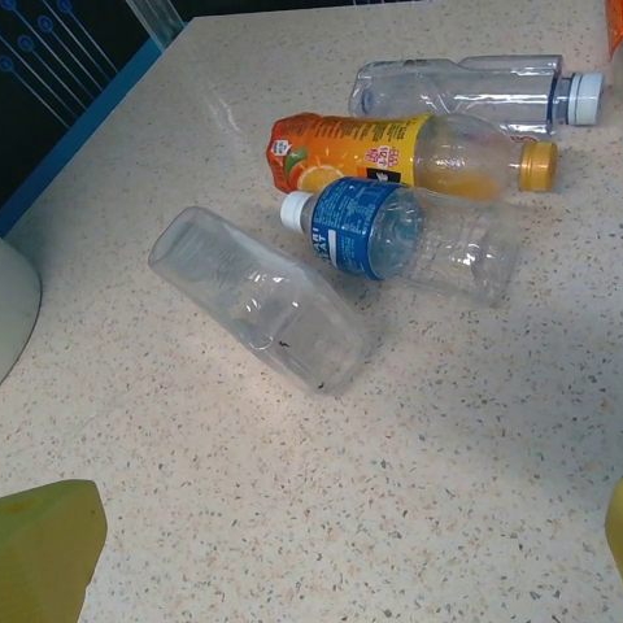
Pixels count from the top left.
Is the gripper aligned with the label to within 1 centimetre?
A. No
B. Yes
A
Tell me which is closer to the gripper's fingertips, the orange juice bottle @ x=452, y=155 or the blue-labelled bottle @ x=445, y=245.
A. the orange juice bottle
B. the blue-labelled bottle
B
Is it true that advancing the gripper 20 centimetres would make its fingertips overshoot the label?
A. Yes
B. No
B
